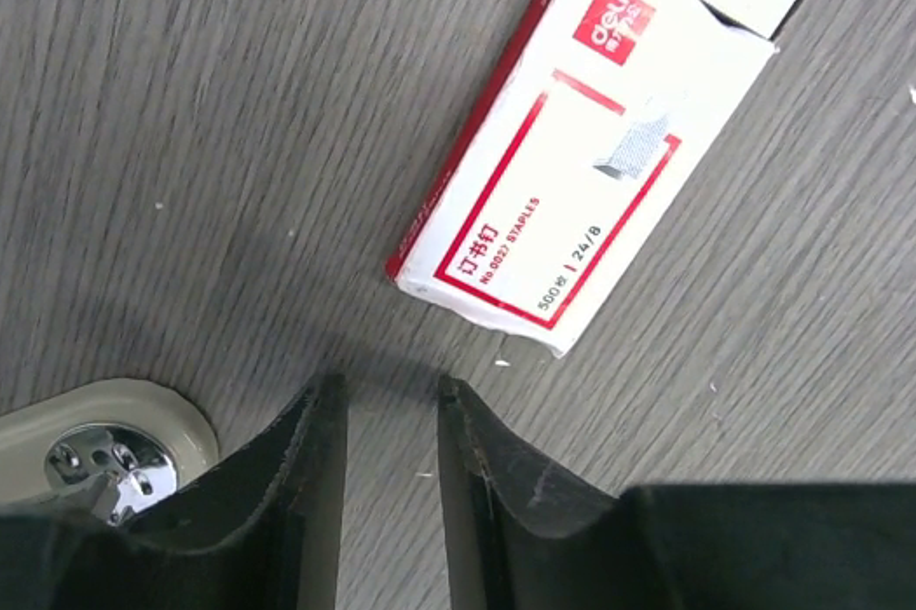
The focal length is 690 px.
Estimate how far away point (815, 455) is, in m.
0.166
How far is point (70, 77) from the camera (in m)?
0.122
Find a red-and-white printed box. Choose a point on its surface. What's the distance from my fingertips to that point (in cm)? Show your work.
Where the fingertips would meet: at (389, 391), depth: about 14.9 cm
Red-and-white printed box: at (618, 81), depth: about 11.4 cm
Forward = object depth - fingertip depth = 11.4 - 14.9 = -3.5 cm
Right of the fingertips: about 3.9 cm
Down from the fingertips: about -5.6 cm
Distance = sqrt(forward^2 + right^2 + down^2) = sqrt((-3.5)^2 + 3.9^2 + (-5.6)^2) = 7.7 cm
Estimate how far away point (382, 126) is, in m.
0.128
